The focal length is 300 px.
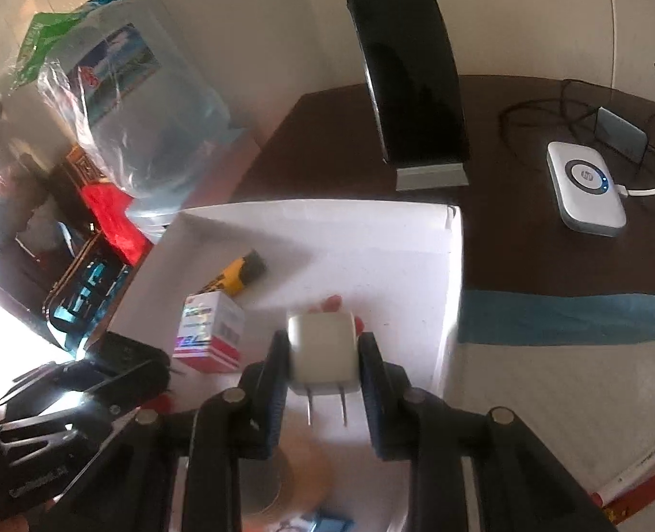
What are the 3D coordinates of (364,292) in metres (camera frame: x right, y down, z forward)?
(0.024, 0.017, 0.189)

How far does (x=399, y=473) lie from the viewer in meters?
0.119

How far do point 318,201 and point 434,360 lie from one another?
12.3 centimetres

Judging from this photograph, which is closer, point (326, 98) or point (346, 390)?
point (346, 390)

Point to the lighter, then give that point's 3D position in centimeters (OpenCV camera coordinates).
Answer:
(243,274), at (-6.5, 0.6, 22.1)

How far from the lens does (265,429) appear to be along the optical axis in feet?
0.226

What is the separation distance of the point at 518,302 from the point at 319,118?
13.06 inches

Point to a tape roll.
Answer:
(288, 475)

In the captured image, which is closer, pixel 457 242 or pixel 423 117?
pixel 457 242

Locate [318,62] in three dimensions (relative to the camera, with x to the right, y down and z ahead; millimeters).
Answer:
(-14, -350, 424)

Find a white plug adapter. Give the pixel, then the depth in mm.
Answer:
(324, 353), 111 mm

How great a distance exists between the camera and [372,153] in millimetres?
278

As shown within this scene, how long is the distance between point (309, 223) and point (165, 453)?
0.175 meters

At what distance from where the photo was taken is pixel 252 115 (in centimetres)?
55.3

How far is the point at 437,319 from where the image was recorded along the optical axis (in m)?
0.162

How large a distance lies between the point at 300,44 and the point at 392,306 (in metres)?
0.466

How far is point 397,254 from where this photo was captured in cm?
19.6

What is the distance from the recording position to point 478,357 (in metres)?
0.141

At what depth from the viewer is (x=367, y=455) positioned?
0.427 ft

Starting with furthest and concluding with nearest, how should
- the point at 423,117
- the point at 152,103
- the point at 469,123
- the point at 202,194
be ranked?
the point at 202,194 > the point at 152,103 > the point at 469,123 > the point at 423,117
